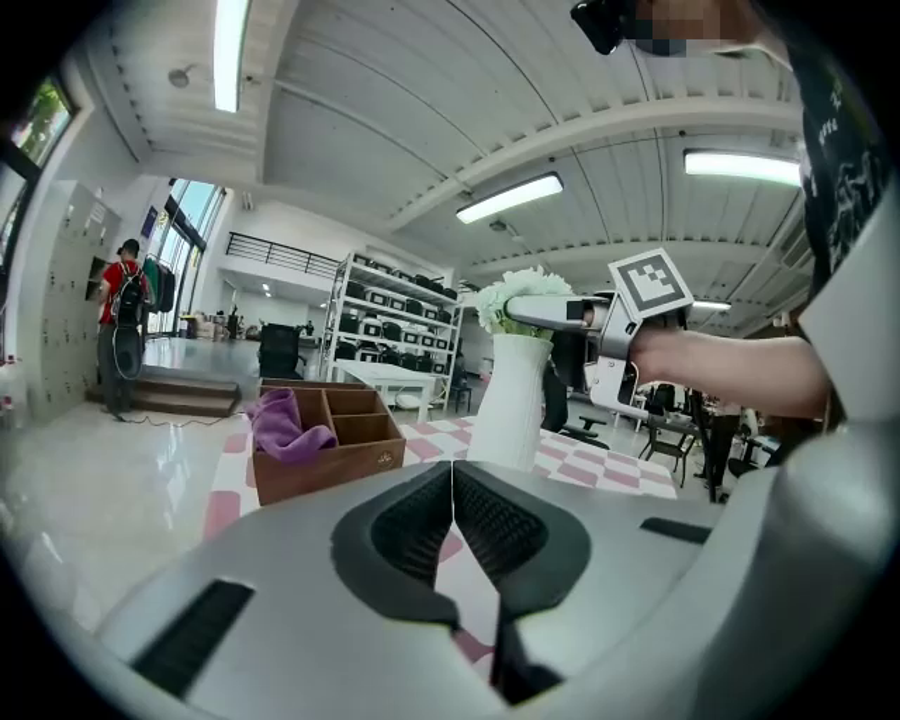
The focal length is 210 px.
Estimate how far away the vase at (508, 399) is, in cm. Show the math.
Actual size ≈ 7.1 cm
Endpoints: (484, 395), (541, 406)
Size in the image = sqrt((541 - 484)^2 + (406 - 395)^2) = 58 px
Distance from the camera = focal length * actual size / size in the image = 210 * 7.1 / 58 = 25.7 cm
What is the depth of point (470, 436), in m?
0.531
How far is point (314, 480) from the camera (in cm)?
20.6
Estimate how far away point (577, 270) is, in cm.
340.2
